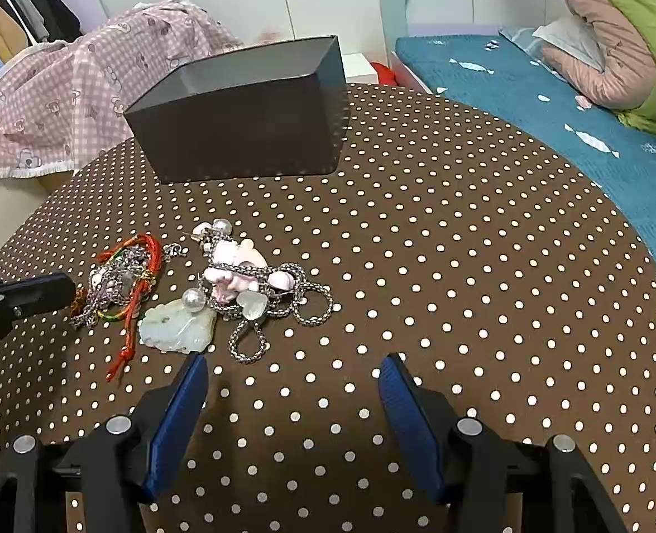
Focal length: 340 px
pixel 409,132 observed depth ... 23 centimetres
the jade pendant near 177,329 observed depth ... 15 centimetres
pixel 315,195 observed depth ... 20 centimetres
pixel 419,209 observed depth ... 18 centimetres
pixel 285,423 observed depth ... 12 centimetres
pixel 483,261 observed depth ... 16 centimetres
